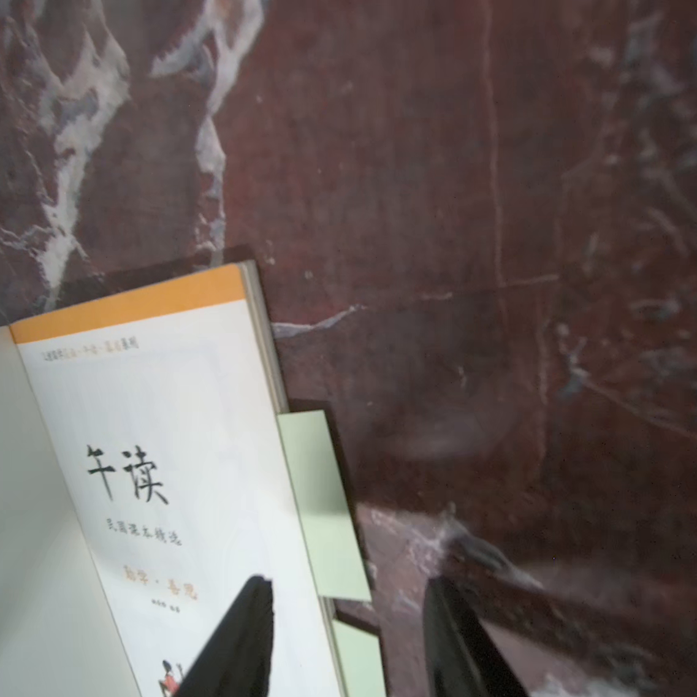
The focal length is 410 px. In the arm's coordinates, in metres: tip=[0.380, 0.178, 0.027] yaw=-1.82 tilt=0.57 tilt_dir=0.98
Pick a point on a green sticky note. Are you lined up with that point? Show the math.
Green sticky note: at (333, 553)
Going straight down, the gripper lands at: (379, 556)
Gap right in the picture ~ -0.014 m
Gap up in the picture ~ -0.006 m
Picture right, in the arm's axes = (cos(yaw), sin(yaw)) = (cos(-1.82), sin(-1.82)) = (-0.247, -0.969)
Picture up, in the arm's axes = (-sin(yaw), cos(yaw)) = (0.969, -0.247)
Move = gap right * picture right + gap up * picture up = -0.014 * (-0.247, -0.969) + (-0.006) * (0.969, -0.247) = (-0.002, 0.015) m
Goal = tip + move = (0.380, 0.178) + (-0.002, 0.015) = (0.378, 0.193) m
Distance to move = sqrt((-0.002)**2 + 0.015**2) = 0.015 m
Lined up (within 0.02 m)? 0.015 < 0.02, so yes
